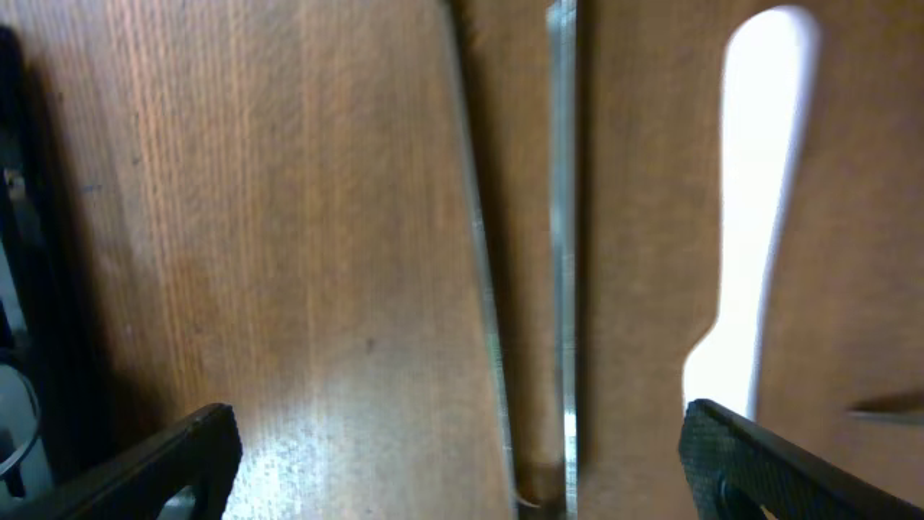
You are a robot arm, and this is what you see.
From the camera's view, which way, left or right, would the white plastic knife at (x=761, y=174) need to slide to meet the gripper?
Answer:
left
A person stands opposite the camera, facing it. Is 'reach left from the thin metal utensil at (x=562, y=260)' the right advice for getting the white plastic knife at (x=761, y=174)?
Answer:
yes
If this picture were rotated 90 degrees counterclockwise, which of the white plastic knife at (x=761, y=174) or the thin metal utensil at (x=562, y=260) would be further left?
Answer:
the white plastic knife
